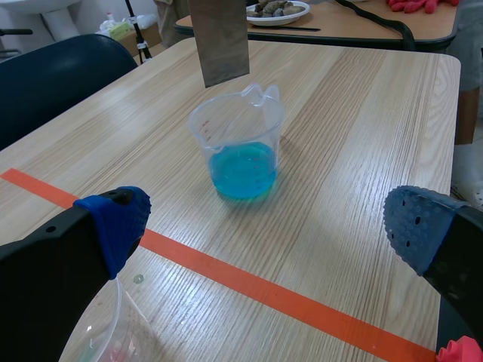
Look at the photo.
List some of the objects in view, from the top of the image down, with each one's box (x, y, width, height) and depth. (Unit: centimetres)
1. black strap: [336, 0, 80, 51], 55.1 cm
2. black tripod: [125, 0, 27, 64], 176.3 cm
3. white plate: [246, 1, 64, 25], 69.4 cm
4. dark blue chair: [0, 34, 137, 116], 55.5 cm
5. measuring cup: [189, 84, 95, 114], 35.0 cm
6. orange tape strip: [0, 169, 435, 193], 21.2 cm
7. clear plastic cup: [60, 278, 102, 84], 23.1 cm

